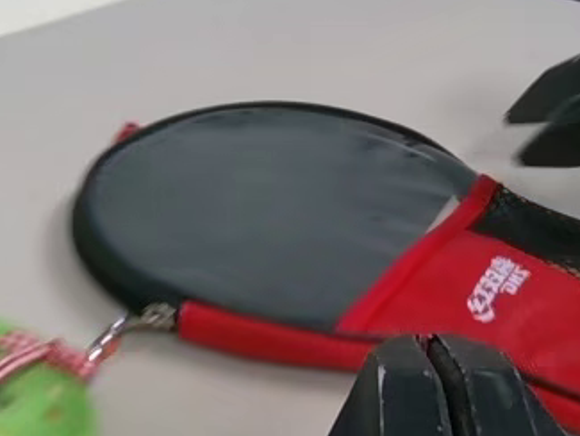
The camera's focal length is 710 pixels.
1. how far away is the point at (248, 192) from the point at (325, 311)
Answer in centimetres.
It's about 9.5 cm.
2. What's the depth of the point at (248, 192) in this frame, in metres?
Around 0.330 m.
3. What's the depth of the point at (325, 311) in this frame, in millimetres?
Somewhere near 252 mm.
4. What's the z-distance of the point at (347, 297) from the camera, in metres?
Close to 0.259 m.
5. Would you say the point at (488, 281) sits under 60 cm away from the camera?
yes
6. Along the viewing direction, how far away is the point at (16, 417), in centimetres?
Around 21.2 cm.
